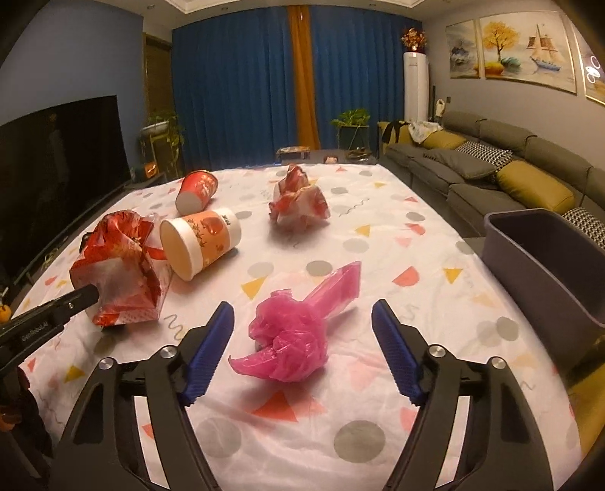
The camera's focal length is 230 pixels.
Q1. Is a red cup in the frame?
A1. yes

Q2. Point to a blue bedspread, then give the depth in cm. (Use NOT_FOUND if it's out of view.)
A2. NOT_FOUND

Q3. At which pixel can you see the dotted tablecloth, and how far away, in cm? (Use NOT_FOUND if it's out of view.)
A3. (378, 233), 29.7 cm

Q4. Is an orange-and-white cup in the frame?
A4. yes

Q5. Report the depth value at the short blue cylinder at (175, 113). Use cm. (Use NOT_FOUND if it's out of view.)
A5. NOT_FOUND

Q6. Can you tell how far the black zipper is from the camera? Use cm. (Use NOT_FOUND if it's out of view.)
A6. NOT_FOUND

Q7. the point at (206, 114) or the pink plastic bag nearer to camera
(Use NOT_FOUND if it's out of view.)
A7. It's the pink plastic bag.

